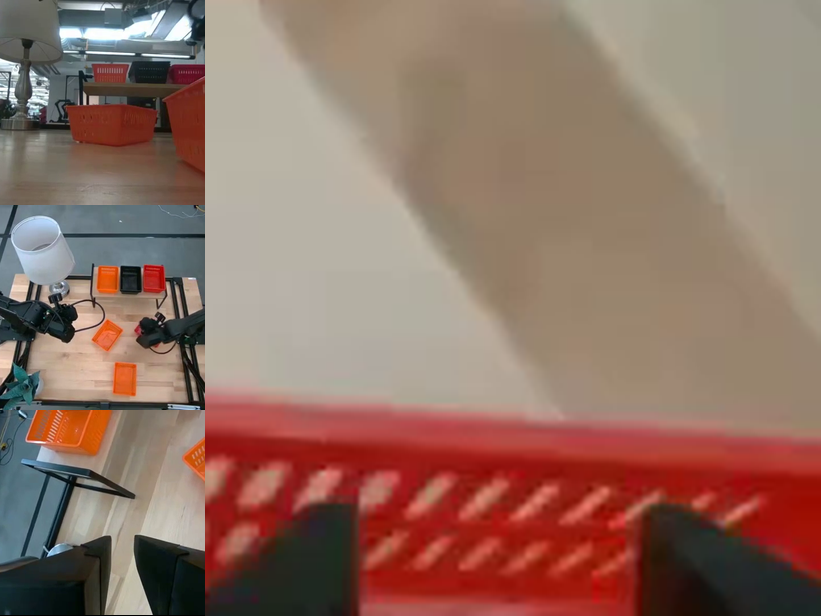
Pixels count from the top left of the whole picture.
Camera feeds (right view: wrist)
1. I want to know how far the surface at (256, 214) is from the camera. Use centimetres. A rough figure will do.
Around 22 cm.
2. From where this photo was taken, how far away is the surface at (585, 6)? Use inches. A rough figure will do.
10 in or so.
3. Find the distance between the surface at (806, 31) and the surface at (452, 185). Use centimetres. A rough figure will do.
That's roughly 8 cm.
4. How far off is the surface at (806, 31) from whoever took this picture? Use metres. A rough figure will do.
Roughly 0.26 m from the viewpoint.
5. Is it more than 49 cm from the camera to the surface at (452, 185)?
no
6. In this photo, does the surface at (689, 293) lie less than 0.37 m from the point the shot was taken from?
yes
